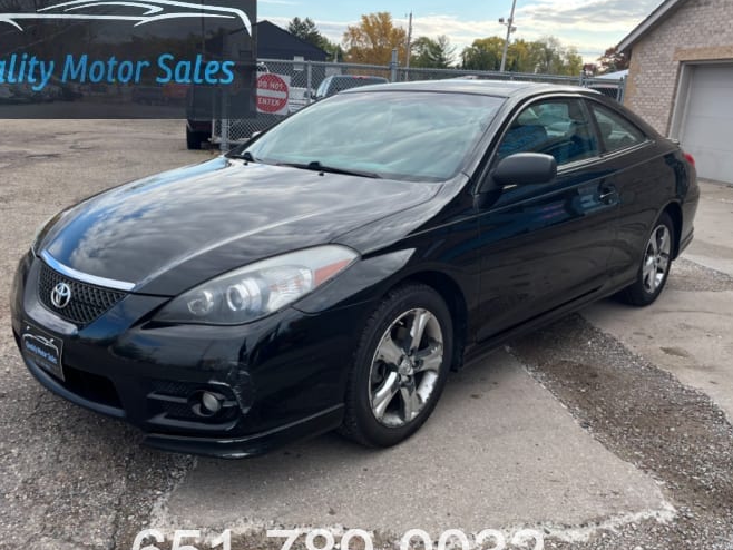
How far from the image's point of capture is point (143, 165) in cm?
1205

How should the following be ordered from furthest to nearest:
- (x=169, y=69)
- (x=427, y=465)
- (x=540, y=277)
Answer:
(x=169, y=69) → (x=540, y=277) → (x=427, y=465)

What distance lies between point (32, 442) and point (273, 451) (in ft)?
3.80

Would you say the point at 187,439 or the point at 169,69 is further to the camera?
the point at 169,69

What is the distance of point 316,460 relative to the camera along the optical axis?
2878 mm

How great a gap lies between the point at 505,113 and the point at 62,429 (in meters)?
2.67

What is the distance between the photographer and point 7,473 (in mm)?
2647

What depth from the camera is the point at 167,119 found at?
26.2 meters

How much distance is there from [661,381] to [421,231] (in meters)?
1.94

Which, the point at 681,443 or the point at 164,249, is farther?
the point at 681,443

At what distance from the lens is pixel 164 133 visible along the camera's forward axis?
19.9 meters

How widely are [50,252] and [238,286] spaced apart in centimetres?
103

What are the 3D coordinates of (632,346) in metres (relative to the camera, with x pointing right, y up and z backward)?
(1.73, -0.47, -4.40)

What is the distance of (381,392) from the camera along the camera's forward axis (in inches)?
111

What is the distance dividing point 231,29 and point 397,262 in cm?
1525

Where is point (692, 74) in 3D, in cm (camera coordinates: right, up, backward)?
(662, 408, -1387)

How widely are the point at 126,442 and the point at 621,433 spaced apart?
2.31 meters

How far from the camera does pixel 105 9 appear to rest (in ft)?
60.2

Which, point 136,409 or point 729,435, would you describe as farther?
point 729,435

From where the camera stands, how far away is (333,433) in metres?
3.02

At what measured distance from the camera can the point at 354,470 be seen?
282cm

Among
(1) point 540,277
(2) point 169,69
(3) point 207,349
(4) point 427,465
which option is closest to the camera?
(3) point 207,349

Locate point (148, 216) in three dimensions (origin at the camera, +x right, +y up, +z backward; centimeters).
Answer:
(-95, 25, -293)
